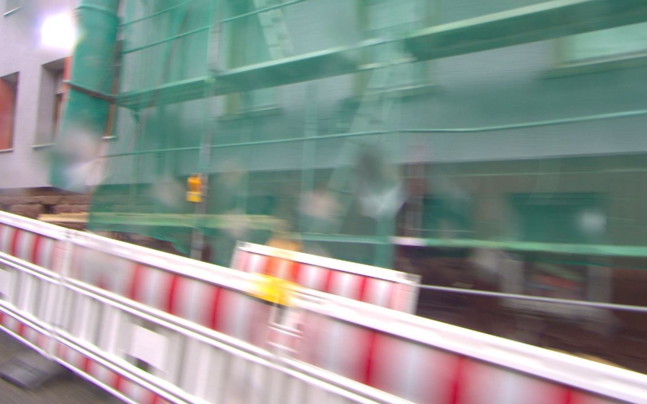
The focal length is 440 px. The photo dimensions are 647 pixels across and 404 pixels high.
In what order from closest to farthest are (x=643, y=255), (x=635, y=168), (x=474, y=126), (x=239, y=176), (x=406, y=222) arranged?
(x=643, y=255) < (x=635, y=168) < (x=474, y=126) < (x=406, y=222) < (x=239, y=176)

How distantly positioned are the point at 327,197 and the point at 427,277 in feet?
5.13

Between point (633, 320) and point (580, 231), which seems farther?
point (580, 231)

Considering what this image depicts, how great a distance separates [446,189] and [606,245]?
1566 millimetres

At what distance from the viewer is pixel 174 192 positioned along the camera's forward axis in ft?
23.7

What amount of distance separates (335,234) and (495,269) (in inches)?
68.8

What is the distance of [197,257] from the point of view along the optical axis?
5.53 metres

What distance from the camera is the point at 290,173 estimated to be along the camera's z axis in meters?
5.92

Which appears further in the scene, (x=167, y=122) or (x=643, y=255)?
(x=167, y=122)

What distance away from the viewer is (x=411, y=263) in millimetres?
4731

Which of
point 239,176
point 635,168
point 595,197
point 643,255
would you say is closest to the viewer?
point 643,255

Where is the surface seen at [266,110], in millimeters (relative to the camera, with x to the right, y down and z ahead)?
(-870, -1339, 6696)

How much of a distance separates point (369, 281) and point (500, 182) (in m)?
1.70

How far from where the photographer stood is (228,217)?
5.68m

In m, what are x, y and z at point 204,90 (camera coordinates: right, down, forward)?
(-1.65, -1.49, 6.14)

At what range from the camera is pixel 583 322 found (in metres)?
4.17

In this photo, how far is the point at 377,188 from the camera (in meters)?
4.95

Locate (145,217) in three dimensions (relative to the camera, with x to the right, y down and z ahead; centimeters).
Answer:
(-260, 23, 647)

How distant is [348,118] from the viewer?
571cm

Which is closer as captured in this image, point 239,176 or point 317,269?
point 317,269

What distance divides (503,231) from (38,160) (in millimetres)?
9623

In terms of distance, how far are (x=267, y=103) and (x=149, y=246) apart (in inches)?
145

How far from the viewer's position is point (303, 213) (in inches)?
200
